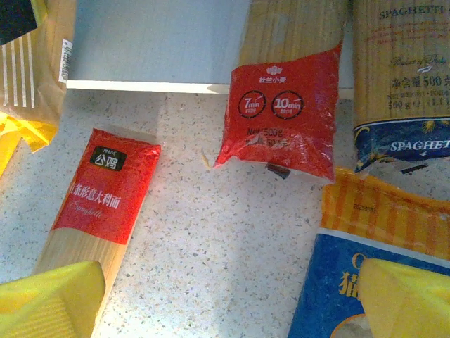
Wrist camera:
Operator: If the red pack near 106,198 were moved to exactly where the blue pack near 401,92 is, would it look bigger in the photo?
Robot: Yes.
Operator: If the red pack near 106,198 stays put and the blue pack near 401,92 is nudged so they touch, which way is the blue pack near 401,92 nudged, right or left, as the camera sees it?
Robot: Left.
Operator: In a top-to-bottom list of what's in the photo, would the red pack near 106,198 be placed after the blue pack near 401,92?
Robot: Yes.
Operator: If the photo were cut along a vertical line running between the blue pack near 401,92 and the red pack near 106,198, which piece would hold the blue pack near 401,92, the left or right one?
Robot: Right.
